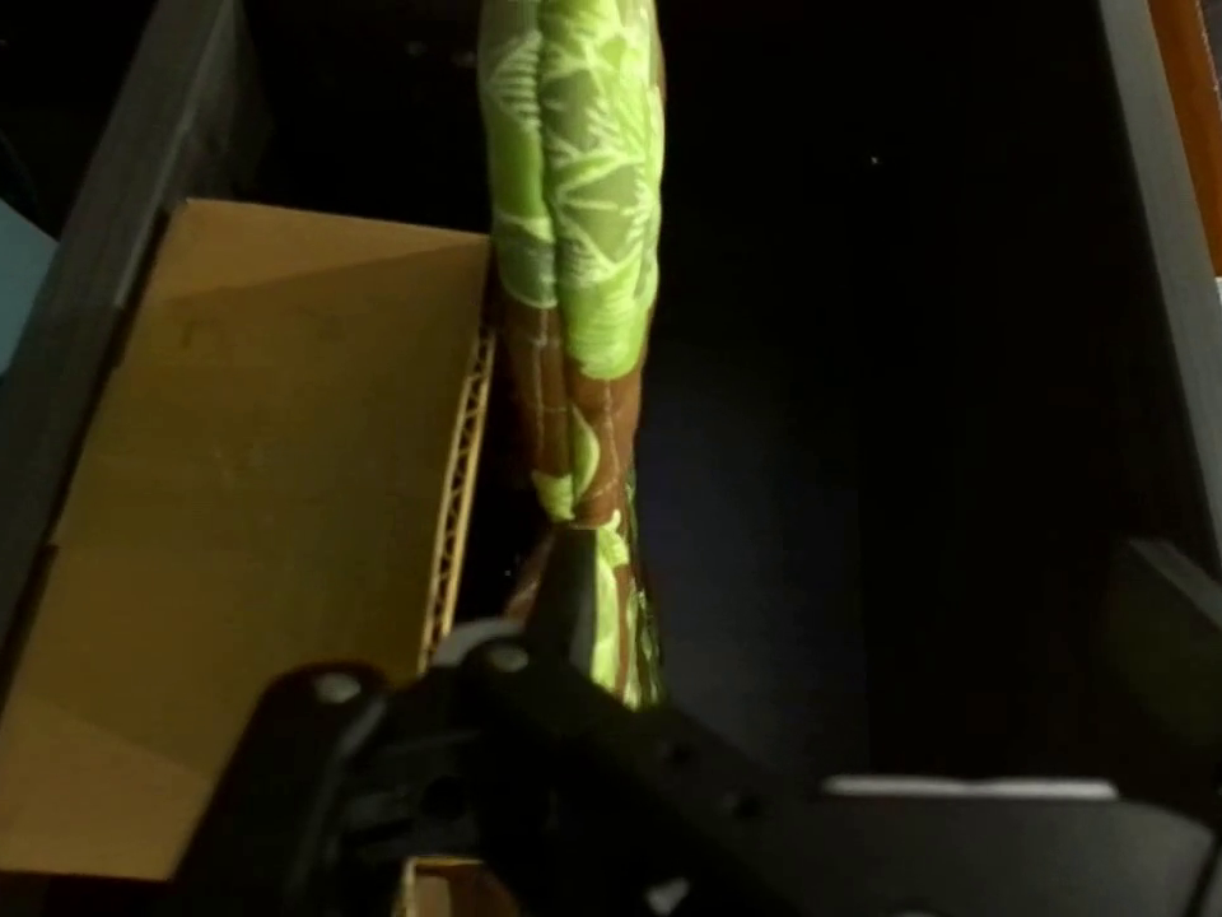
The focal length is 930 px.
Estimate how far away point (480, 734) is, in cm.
10.9
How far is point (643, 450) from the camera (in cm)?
70.7
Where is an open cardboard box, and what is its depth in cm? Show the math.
Location: (248, 485)
Endpoints: (65, 499), (449, 617)
Apparent size = sqrt((449 - 65)**2 + (617 - 499)**2) = 402 px
Real size ~ 11.3 cm
Depth = focal length * real size / apparent size = 930 * 11.3 / 402 = 26.1 cm
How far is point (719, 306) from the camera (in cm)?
76.1
